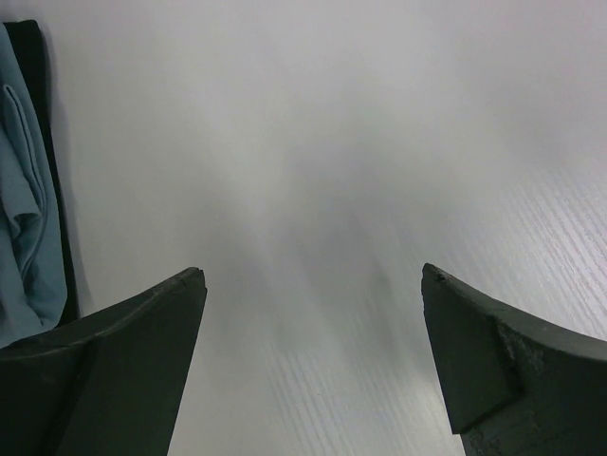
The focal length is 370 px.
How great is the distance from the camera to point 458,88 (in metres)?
0.19

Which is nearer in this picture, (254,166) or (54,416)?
(54,416)

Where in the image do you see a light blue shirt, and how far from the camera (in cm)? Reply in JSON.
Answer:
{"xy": [23, 218], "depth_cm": 20.4}

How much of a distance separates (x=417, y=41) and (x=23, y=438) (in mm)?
217

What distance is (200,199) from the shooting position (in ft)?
0.70

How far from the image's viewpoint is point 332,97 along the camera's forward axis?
0.20 metres

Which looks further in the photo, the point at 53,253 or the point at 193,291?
the point at 53,253

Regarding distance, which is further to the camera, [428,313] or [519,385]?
[428,313]

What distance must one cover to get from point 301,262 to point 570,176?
0.446 feet

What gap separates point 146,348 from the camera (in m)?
0.10

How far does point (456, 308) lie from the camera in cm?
11.0

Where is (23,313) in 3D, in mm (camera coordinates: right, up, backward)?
(-143, -42, -183)

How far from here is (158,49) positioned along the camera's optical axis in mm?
232

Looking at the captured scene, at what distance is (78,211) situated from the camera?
232 mm

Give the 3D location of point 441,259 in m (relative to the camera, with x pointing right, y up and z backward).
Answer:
(0.065, -0.015, -0.181)

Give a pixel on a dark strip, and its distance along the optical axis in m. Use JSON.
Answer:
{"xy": [47, 142], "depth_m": 0.240}

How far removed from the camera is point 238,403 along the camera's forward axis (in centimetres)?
19.5

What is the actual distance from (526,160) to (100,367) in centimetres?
19.0

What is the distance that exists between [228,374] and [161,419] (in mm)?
94
